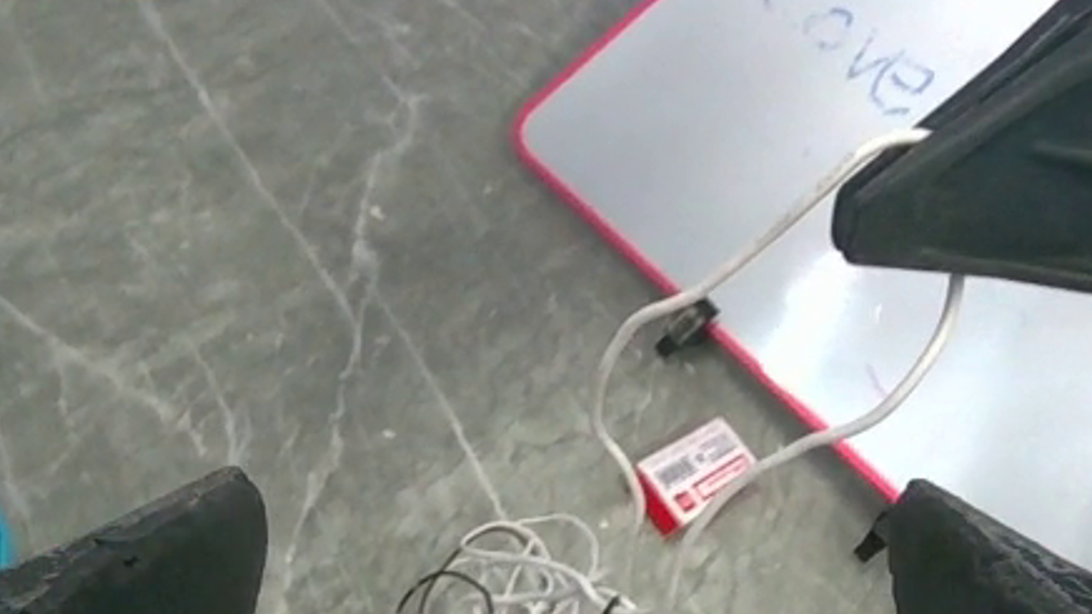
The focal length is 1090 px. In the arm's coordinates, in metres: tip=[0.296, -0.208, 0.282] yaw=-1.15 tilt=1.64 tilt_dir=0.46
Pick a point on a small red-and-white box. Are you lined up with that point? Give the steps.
Small red-and-white box: pixel (702, 462)
Going straight down, the gripper lands: below the picture
Offset right in the picture ≈ 0.170 m
Offset up in the picture ≈ 0.252 m
Picture right, in the arm's axes = (cos(yaw), sin(yaw)) = (cos(-1.15), sin(-1.15)) = (0.408, -0.913)
Picture up, in the arm's axes = (-sin(yaw), cos(yaw)) = (0.913, 0.408)
Move = offset right · picture right + offset up · picture up = 0.170 · (0.408, -0.913) + 0.252 · (0.913, 0.408) = (0.299, -0.052) m
New position = tip + move = (0.296, -0.208) + (0.299, -0.052) = (0.595, -0.260) m
Distance to move = √(0.299² + (-0.052)²) = 0.303 m
Lined up (within 0.02 m)? 0.303 ≥ 0.02, so no
